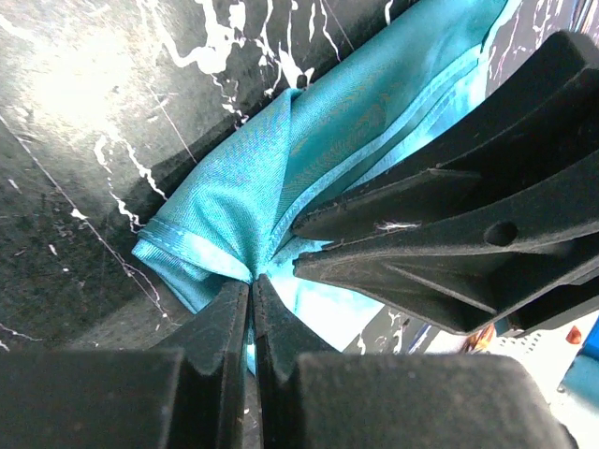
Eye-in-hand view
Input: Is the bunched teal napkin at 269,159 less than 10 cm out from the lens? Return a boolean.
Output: false
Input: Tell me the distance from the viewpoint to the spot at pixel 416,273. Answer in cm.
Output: 16 cm
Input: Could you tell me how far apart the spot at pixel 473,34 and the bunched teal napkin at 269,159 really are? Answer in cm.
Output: 16 cm
